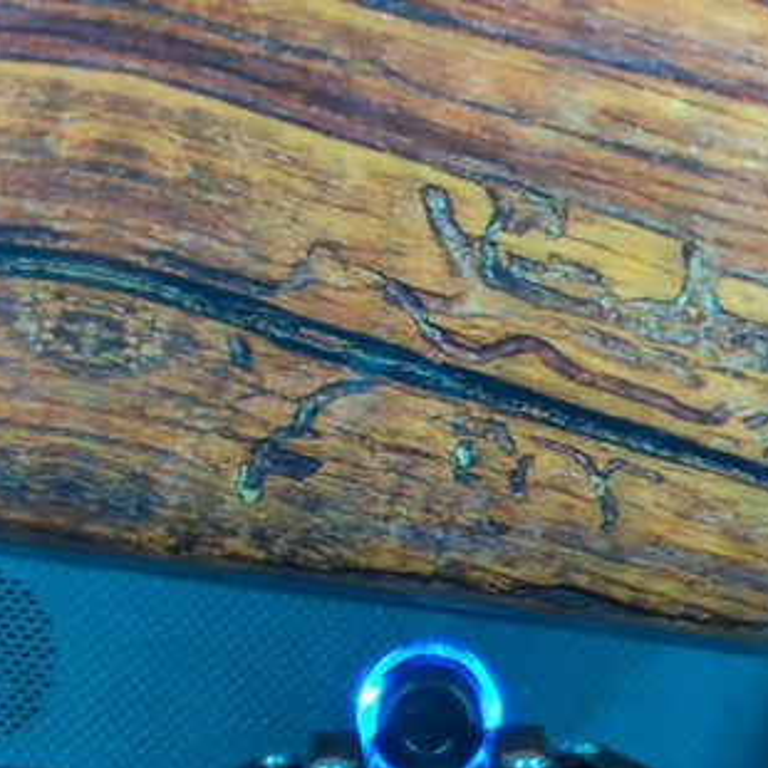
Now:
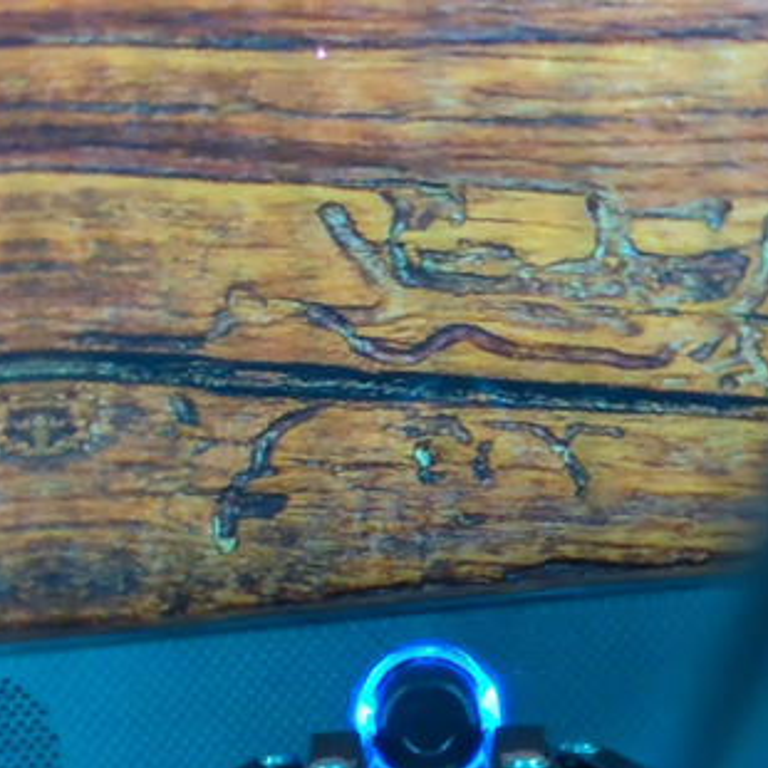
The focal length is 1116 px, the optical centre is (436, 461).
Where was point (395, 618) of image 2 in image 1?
[417, 610]
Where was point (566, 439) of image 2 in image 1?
[605, 472]
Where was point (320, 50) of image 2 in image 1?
[462, 33]
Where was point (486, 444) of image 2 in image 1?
[528, 459]
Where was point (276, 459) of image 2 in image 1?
[319, 423]
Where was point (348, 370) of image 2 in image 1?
[411, 353]
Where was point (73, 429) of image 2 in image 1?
[123, 345]
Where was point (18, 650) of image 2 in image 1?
[36, 555]
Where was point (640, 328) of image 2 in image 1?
[702, 382]
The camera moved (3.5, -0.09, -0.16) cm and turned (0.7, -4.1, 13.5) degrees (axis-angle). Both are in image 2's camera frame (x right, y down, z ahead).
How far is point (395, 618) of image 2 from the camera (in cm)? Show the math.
Same point in image 1: (417, 610)
Lens distortion: small
With the camera's turn undone = (417, 610) rotated by (-0.7, 4.1, -13.5) degrees = (533, 615)
Shift in x = 533 - 395 = 138 px
Pixels from centre = 533 - 436 = 97 px
Depth = (focal length * move right - pixels from centre * move ahead) / shift = (1116 * 3.5 - 97 * (-0.16)) / 138 = (3906 - (-15.52)) / 138 = 3921.52 / 138 = 28.4 cm
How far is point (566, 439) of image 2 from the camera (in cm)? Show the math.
Same point in image 1: (605, 472)
Lens distortion: small
With the camera's turn undone = (605, 472) rotated by (-0.7, 4.1, -13.5) degrees = (686, 436)
Shift in x = 686 - 566 = 120 px
Pixels from centre = 686 - 436 = 250 px
Depth = (focal length * move right - pixels from centre * move ahead) / shift = (1116 * 3.5 - 250 * (-0.16)) / 120 = (3906 - (-40)) / 120 = 3946 / 120 = 32.9 cm
